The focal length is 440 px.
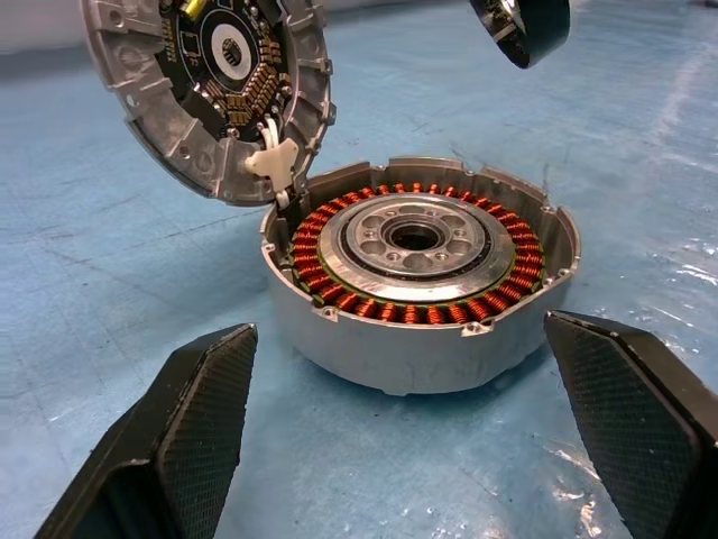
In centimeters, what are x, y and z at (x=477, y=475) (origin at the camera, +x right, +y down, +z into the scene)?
(2.8, 4.9, 10.6)

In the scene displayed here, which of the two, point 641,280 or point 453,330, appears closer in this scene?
point 453,330

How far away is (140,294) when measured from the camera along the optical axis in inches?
6.14

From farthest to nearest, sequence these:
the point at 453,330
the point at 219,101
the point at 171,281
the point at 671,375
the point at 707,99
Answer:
the point at 707,99
the point at 171,281
the point at 219,101
the point at 453,330
the point at 671,375

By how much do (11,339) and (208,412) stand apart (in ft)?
0.35

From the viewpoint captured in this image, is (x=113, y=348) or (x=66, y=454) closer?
(x=66, y=454)

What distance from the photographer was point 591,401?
0.09m

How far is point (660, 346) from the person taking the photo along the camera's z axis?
0.07 metres

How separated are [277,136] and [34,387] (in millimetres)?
104

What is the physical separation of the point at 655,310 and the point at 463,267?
0.08 m

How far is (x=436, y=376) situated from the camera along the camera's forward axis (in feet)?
0.35

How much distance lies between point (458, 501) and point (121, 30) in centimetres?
13.1

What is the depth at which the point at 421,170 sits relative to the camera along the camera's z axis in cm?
16.8

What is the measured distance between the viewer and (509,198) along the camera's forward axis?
0.15m

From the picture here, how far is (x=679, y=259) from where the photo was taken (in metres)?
0.17

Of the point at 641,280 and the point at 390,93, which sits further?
the point at 390,93

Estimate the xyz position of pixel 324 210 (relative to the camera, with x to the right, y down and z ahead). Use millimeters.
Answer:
(-12, -22, 152)

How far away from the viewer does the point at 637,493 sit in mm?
71

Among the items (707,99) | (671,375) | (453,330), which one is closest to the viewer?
(671,375)

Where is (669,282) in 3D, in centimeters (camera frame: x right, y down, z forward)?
(11.5, 0.3, 16.2)

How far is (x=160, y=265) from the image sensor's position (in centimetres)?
16.8

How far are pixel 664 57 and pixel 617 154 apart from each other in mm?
248

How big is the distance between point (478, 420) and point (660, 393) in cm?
5.7
